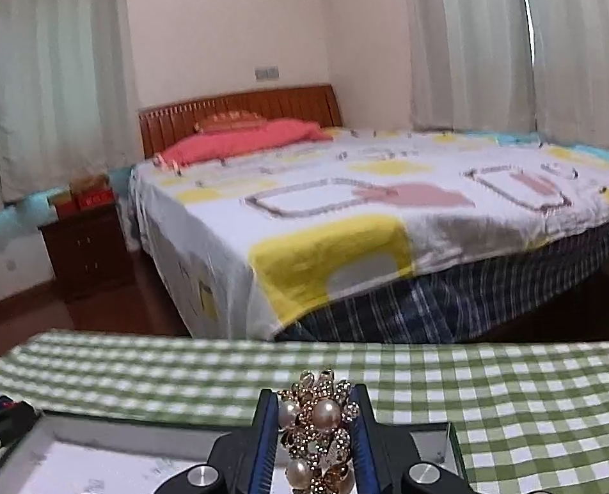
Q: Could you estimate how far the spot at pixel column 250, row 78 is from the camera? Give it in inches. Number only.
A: 99.3
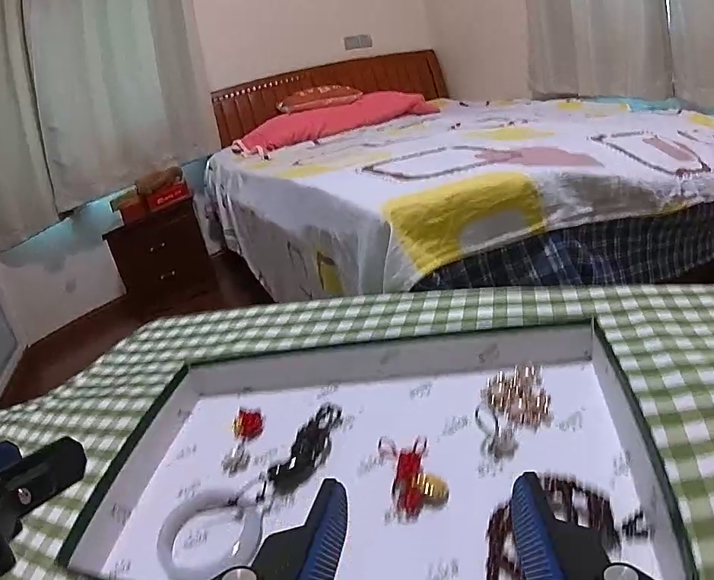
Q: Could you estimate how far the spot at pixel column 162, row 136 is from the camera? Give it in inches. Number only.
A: 86.0
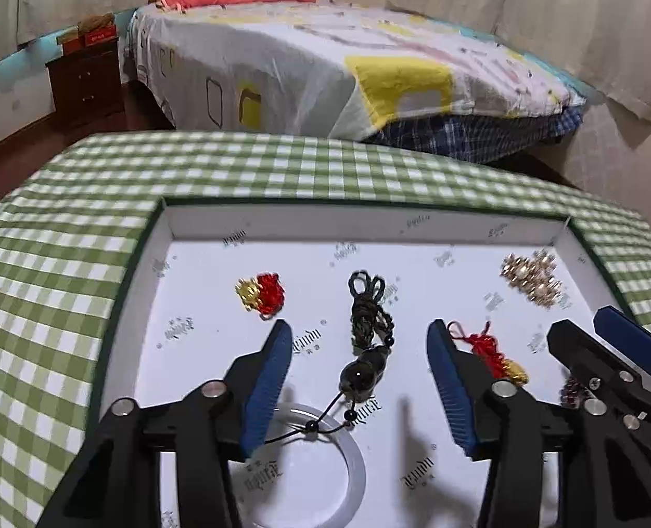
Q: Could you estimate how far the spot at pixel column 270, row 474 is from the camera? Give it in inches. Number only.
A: 4.8
